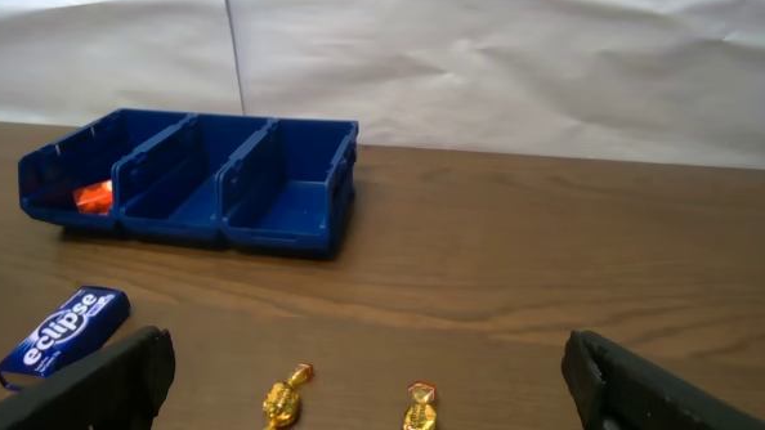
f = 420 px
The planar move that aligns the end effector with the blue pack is 0.211 metres left and 0.139 metres down.
